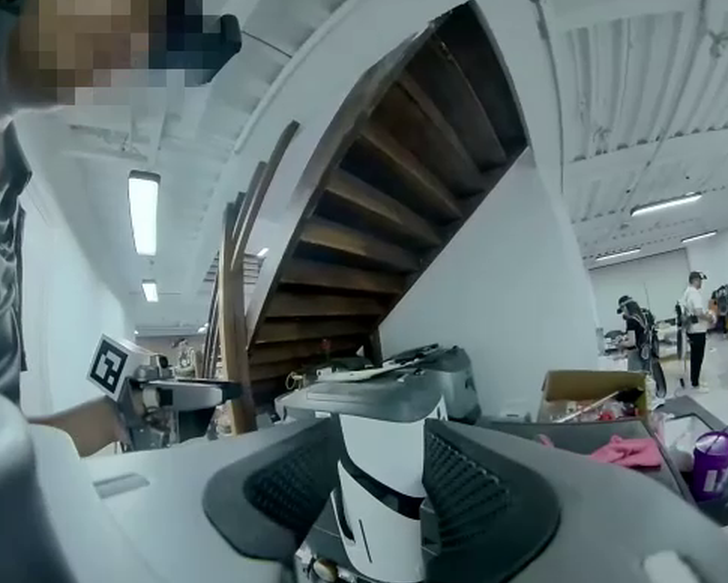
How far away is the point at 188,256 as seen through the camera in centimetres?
260.3

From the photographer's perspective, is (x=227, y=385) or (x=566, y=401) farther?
(x=566, y=401)

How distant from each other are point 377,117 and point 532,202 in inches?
50.17

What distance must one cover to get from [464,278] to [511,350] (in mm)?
660

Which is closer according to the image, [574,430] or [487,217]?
[574,430]

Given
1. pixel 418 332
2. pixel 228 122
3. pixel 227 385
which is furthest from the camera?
pixel 418 332

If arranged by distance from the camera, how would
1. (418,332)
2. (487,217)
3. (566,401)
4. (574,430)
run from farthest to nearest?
(418,332)
(487,217)
(566,401)
(574,430)

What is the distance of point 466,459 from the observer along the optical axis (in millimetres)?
68

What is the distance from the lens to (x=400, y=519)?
0.532 metres

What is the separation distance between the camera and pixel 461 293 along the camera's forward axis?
170.1cm

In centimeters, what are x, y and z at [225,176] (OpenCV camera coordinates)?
(-105.3, -88.5, 151.9)

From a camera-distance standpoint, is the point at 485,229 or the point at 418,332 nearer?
the point at 485,229

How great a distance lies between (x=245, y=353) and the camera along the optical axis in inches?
56.35

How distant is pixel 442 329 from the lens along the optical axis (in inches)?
70.27

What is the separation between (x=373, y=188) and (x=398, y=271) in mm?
829

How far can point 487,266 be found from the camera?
5.199ft

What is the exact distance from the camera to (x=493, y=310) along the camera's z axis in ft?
5.043

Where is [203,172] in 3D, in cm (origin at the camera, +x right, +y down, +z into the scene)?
(-123.6, -93.1, 147.0)

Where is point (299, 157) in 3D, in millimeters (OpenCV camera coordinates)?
(-379, -782, 1215)

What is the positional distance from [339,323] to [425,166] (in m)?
1.410

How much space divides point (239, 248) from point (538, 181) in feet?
7.232

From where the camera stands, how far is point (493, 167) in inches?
58.77

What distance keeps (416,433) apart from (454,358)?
77.8 cm
